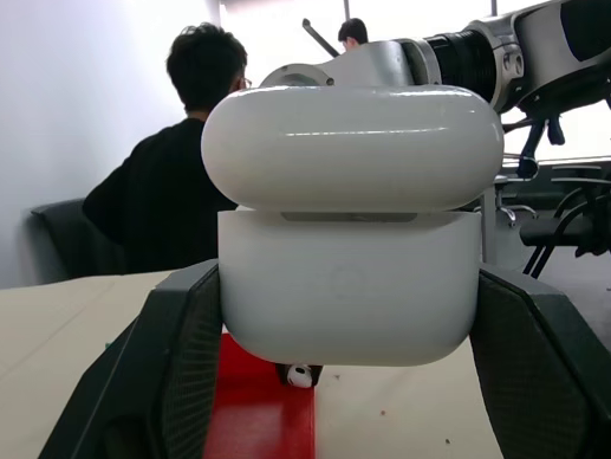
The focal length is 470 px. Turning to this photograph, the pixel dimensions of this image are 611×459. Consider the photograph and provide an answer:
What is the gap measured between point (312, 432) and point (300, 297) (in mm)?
207

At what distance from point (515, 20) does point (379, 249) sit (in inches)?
11.11

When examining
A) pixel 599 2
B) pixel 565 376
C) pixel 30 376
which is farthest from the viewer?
pixel 30 376

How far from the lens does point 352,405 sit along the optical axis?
0.992 ft

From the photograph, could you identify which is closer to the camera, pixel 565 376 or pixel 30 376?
pixel 565 376

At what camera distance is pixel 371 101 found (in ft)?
0.262

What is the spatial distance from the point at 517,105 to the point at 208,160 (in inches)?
11.48

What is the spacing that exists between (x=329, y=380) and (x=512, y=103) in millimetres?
232

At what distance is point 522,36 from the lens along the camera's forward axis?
11.71 inches

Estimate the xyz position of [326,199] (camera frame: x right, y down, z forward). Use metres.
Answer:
(0.004, -0.005, 0.081)

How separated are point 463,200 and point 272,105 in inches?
1.46

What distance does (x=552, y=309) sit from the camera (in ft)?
0.233

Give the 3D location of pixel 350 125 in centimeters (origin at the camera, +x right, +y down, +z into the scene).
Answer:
(0.8, -1.7, 7.8)

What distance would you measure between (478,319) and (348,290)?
1.11 inches

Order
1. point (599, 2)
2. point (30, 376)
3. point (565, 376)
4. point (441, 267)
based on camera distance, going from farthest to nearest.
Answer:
1. point (30, 376)
2. point (599, 2)
3. point (441, 267)
4. point (565, 376)

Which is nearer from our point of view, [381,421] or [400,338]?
[400,338]

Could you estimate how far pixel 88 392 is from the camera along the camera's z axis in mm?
63

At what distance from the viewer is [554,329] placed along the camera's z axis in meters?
0.066

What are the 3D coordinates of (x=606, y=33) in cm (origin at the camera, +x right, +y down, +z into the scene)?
(17.9, -11.6, 27.3)

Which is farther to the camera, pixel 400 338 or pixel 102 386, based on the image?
pixel 400 338

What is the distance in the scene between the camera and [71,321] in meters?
0.550

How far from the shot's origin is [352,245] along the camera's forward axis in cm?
8.5

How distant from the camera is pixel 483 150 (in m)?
0.077
